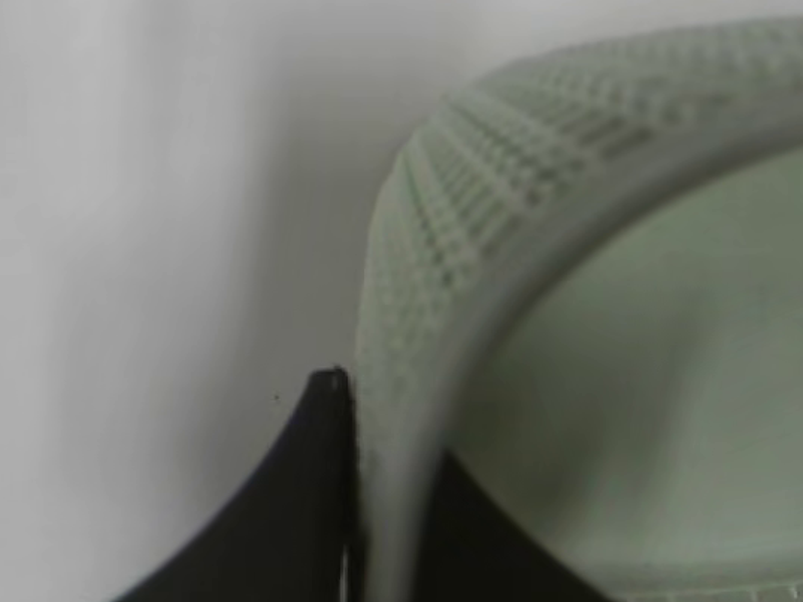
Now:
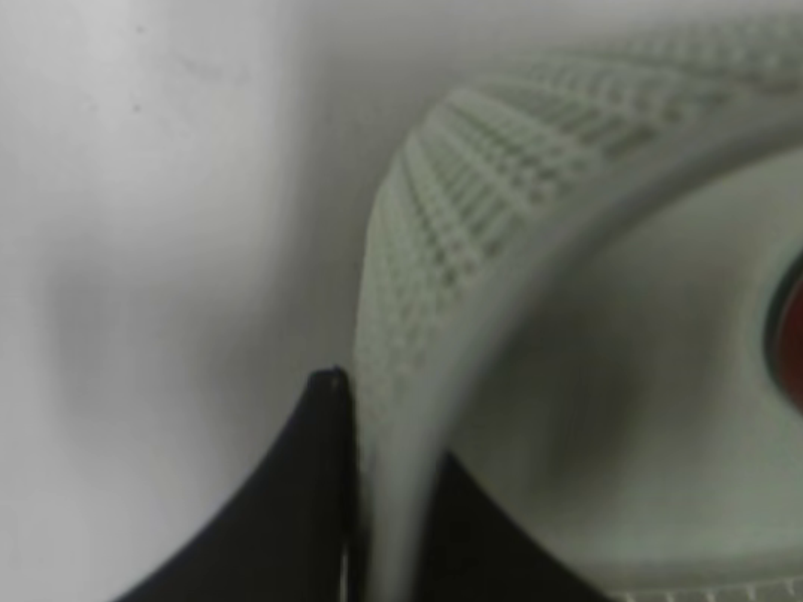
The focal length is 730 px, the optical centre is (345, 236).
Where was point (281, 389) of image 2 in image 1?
[321, 196]
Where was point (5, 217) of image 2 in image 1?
out of view
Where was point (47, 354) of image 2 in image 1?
[114, 135]
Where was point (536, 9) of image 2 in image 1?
out of view
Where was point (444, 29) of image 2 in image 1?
out of view
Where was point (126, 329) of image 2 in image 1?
[189, 119]
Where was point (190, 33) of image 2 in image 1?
out of view
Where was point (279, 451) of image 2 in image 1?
on the gripper
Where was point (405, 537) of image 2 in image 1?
on the gripper
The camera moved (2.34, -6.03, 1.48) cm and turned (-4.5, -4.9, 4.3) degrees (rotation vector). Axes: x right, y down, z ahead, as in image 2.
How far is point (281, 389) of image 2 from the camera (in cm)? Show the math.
In image 1: (321, 196)
Lens distortion: small
Without the rotation = (321, 196) rotated by (4.5, 4.9, -4.3) degrees = (378, 138)
Shift in y = 138 - 389 = -251 px
Pixels from centre = 138 - 236 = -98 px
Depth = (focal length × move down - pixels from centre × move ahead) / shift = (730 × (-6.03) - (-98) × 1.48) / (-251) = (-4401.9 - (-145.04)) / (-251) = -4256.86 / (-251) = 17.0 cm
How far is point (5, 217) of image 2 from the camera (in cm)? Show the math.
In image 1: out of view, so can't triangulate
Depth ≈ 15.1 cm
